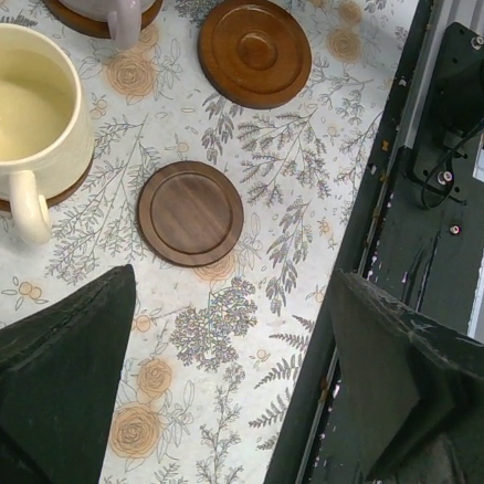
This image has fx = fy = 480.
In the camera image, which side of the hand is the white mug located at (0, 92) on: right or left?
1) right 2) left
2
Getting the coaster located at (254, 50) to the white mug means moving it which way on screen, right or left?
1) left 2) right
1
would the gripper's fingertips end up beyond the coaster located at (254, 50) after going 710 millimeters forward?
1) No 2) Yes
2
